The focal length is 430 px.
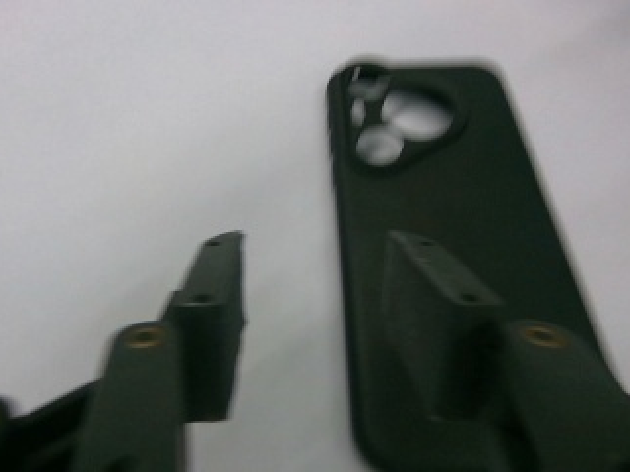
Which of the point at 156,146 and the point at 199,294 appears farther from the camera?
the point at 156,146

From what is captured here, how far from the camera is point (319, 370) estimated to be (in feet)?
0.45

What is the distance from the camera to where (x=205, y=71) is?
0.21 m

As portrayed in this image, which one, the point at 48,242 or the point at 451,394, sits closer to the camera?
the point at 451,394

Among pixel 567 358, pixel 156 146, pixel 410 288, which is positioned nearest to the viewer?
pixel 567 358

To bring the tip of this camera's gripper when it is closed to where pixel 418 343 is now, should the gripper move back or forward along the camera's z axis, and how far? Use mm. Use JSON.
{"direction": "back", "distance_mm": 28}

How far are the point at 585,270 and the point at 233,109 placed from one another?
0.509 ft

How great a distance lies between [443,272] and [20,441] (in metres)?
0.07

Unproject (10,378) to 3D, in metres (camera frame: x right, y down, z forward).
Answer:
(-0.101, 0.047, 0.133)

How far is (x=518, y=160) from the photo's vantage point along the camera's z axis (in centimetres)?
17.3

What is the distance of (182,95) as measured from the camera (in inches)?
7.82

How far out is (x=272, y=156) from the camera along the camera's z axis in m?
0.18

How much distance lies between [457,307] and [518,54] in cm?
18.9

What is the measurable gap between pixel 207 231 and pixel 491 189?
0.354ft

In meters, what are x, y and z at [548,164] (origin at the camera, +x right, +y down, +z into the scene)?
(0.095, -0.029, 0.181)

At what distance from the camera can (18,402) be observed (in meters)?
0.13

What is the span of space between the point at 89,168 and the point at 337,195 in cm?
10.7

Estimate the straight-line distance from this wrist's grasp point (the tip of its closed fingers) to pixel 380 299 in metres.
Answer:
0.04

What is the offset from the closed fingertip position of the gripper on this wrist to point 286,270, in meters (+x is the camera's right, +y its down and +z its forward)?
(-0.011, 0.005, 0.041)

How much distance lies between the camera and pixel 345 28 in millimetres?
224

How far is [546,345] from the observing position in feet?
0.22

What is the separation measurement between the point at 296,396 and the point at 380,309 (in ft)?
0.13

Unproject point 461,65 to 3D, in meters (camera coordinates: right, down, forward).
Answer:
(0.066, -0.077, 0.199)

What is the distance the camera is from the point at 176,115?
0.631 ft

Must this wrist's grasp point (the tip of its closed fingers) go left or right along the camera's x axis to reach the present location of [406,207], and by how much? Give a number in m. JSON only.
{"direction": "right", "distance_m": 0.033}

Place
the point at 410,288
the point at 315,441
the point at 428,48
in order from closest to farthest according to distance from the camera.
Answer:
the point at 410,288 → the point at 315,441 → the point at 428,48

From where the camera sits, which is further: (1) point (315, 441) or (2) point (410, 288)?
(1) point (315, 441)
